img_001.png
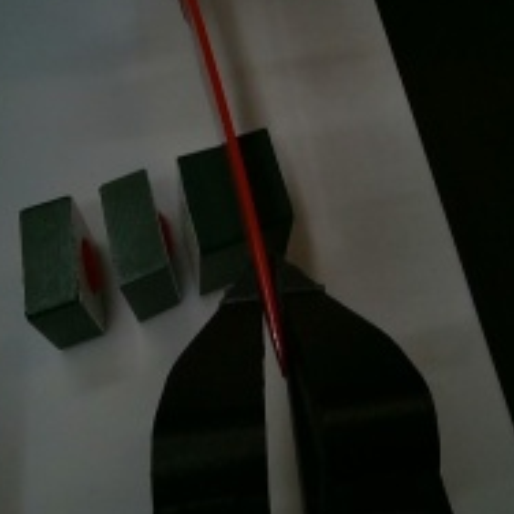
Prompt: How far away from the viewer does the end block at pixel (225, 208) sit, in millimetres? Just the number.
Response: 157

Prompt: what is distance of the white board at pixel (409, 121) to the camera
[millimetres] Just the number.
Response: 211

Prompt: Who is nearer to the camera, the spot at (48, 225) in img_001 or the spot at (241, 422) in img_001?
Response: spot at (241, 422) in img_001

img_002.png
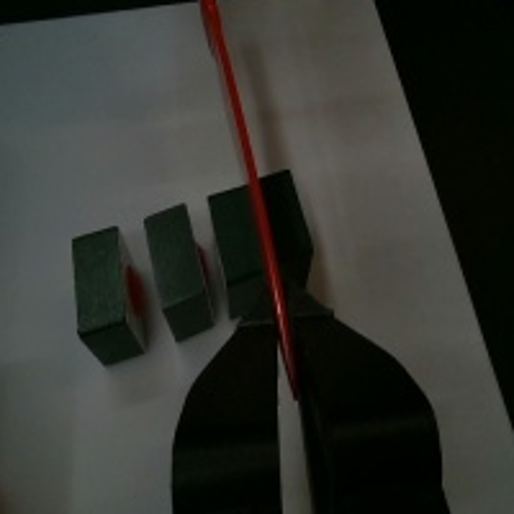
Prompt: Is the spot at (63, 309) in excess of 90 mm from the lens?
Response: yes

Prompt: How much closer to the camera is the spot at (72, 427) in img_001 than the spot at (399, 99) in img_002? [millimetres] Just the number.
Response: 64

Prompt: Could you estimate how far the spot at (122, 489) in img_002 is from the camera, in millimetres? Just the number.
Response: 167

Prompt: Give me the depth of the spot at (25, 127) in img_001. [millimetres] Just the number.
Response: 210

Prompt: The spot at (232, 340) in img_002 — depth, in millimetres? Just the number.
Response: 106

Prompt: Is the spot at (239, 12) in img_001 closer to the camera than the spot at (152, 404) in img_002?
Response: no

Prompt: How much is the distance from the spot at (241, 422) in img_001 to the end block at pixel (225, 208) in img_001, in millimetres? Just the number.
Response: 90

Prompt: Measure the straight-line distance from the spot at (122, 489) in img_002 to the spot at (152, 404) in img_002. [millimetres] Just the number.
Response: 28

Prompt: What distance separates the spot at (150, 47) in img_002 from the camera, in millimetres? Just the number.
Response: 251

